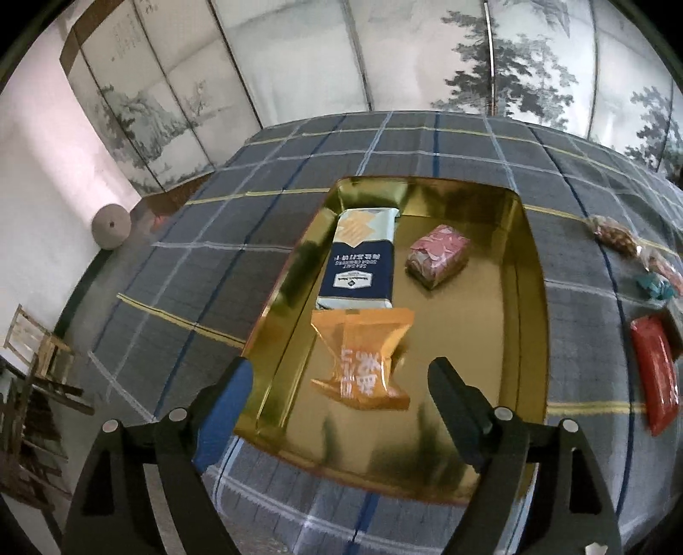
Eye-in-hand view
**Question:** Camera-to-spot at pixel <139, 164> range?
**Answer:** around 1277 mm

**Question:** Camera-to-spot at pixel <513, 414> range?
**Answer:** around 64 mm

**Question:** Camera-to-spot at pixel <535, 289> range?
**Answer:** around 142 mm

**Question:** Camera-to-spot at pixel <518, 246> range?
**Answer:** around 185 mm

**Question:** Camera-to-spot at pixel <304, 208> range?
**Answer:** around 312 mm

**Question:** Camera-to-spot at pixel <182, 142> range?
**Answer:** around 1157 mm

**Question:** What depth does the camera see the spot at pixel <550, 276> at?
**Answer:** around 182 mm

